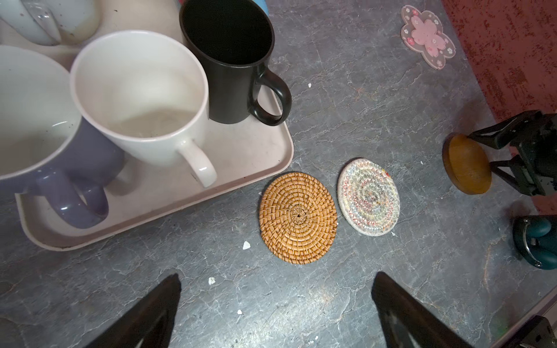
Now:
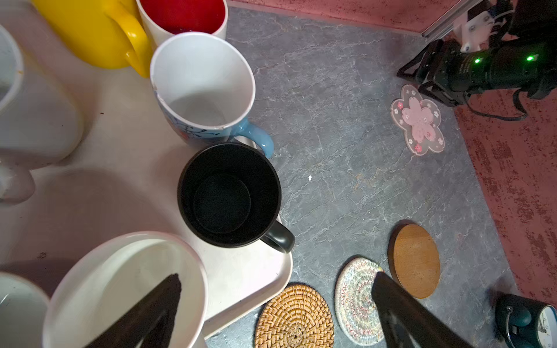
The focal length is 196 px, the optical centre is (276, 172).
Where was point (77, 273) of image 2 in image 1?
[96, 49]
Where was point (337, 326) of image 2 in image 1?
[340, 216]
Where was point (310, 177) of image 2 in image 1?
[309, 85]
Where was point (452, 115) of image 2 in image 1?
[460, 48]
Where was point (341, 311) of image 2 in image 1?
[344, 201]
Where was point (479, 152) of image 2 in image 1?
[491, 85]
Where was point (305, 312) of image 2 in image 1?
[307, 196]
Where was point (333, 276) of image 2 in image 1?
[335, 172]
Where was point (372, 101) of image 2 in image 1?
[372, 25]
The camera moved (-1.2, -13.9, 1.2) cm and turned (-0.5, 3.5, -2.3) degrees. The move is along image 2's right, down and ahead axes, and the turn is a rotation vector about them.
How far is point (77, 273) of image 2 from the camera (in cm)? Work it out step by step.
Same point in image 1: (96, 49)
Lens distortion: small, but non-square pixels can throw off triangulation
Depth ~ 11.3 cm
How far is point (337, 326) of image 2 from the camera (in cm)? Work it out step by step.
Same point in image 1: (340, 216)
Lens distortion: small, but non-square pixels can throw off triangulation
Depth ~ 26.7 cm
